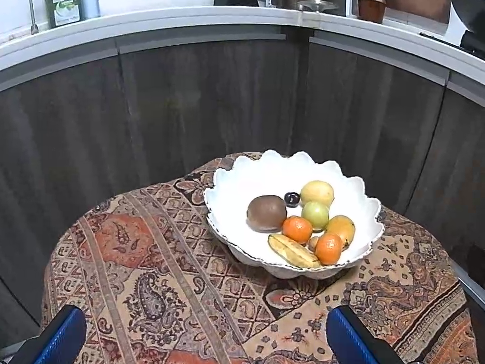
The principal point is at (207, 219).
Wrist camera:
If the camera's axes are x right, y down, z forward, what are the coordinates of the brown kiwi relative to the camera, in centimetres?
(9.2, -1.6, 44.3)
quick one: x, y, z of the mango from the camera in centimetres? axes x right, y down, z forward.
(20.5, 1.1, 40.8)
What would the coordinates of the banana be in the camera's reference frame (x right, y down, z forward), in centimetres?
(12.3, 4.0, 39.8)
Can you work out the 3D position of the dark plum relative to the camera? Please use x right, y down, z forward and give the numbers in centimetres.
(15.1, -4.2, 49.7)
